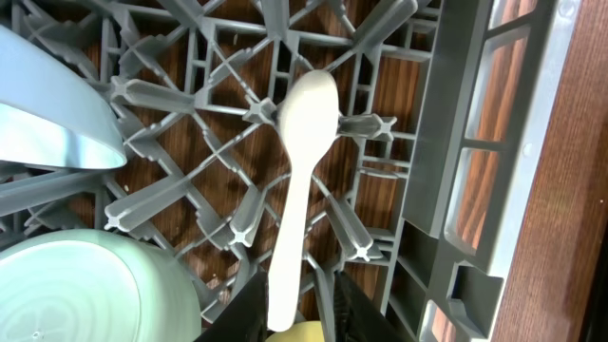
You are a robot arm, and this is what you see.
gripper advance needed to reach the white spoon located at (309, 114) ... 7.2 cm
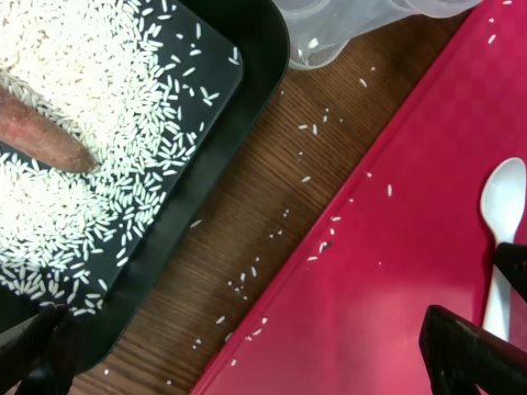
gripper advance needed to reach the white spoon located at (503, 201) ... 15.4 cm
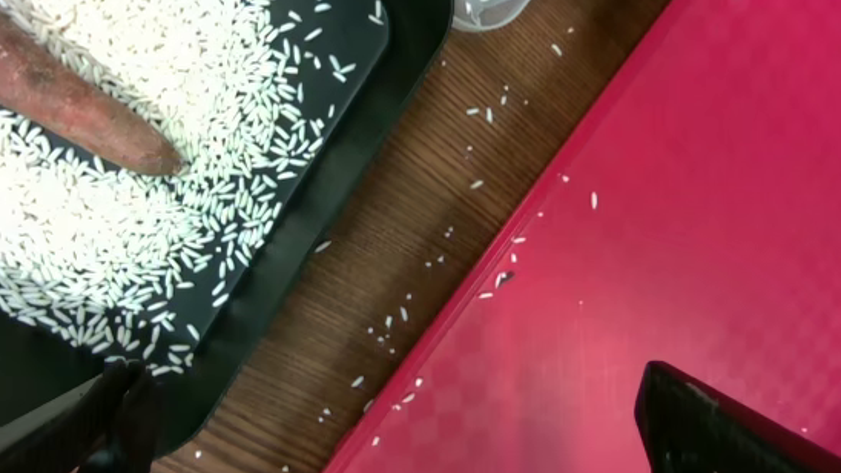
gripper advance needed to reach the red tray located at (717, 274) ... 14.1 cm
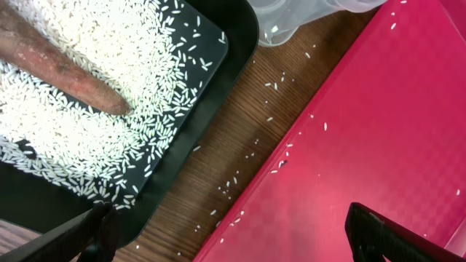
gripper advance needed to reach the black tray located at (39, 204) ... 4.6 cm
